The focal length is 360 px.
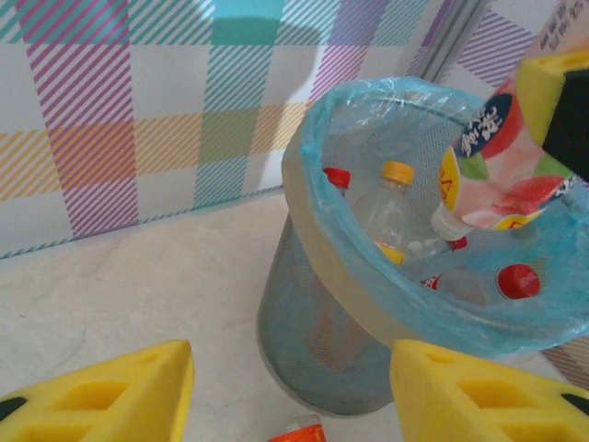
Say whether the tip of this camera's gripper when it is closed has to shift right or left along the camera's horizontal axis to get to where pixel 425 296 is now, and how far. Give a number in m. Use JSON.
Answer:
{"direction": "right", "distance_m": 0.075}

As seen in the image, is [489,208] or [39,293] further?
[39,293]

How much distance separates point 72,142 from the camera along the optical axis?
397 millimetres

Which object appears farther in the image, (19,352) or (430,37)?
(430,37)

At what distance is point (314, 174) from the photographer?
24.5 cm

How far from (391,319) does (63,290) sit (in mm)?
398

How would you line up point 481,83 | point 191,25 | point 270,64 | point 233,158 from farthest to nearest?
point 481,83 → point 233,158 → point 270,64 → point 191,25

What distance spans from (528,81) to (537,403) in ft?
0.513

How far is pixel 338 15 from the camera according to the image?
0.471 m

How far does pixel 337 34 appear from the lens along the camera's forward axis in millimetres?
493

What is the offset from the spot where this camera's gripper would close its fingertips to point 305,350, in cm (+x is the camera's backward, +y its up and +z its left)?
(-25.3, -8.7, -1.4)

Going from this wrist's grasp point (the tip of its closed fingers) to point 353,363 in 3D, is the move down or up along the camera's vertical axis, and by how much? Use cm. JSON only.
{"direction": "down", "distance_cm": 8.7}

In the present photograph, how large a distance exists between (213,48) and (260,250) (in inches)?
11.22

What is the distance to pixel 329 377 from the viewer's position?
348mm

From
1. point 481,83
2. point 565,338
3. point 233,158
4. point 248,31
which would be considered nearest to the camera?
point 565,338

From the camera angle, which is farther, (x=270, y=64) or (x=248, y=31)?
(x=270, y=64)

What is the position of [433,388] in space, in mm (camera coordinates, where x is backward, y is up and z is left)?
(-68, -31, -27)

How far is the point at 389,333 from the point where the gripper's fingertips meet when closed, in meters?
0.147

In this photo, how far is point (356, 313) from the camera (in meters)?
0.227

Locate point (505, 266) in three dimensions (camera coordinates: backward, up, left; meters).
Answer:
(-0.321, -0.040, -0.194)

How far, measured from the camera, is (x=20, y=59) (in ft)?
1.037

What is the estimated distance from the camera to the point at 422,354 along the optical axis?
0.079 meters

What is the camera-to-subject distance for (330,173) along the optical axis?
38.2cm

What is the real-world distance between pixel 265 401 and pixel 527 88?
389 millimetres

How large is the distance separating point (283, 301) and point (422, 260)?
174mm

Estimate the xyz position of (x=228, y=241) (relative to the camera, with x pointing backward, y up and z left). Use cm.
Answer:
(-55.0, -3.0, 9.2)
